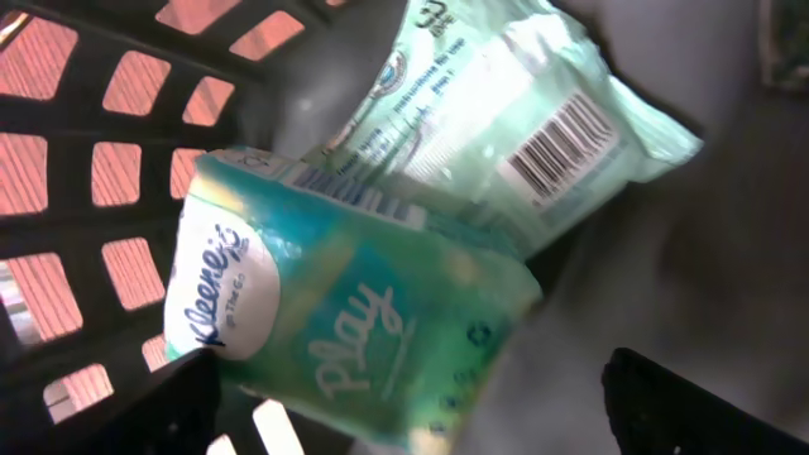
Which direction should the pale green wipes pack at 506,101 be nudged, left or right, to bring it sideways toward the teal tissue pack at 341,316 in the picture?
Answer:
left
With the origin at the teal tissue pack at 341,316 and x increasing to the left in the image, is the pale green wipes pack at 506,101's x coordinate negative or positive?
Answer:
negative
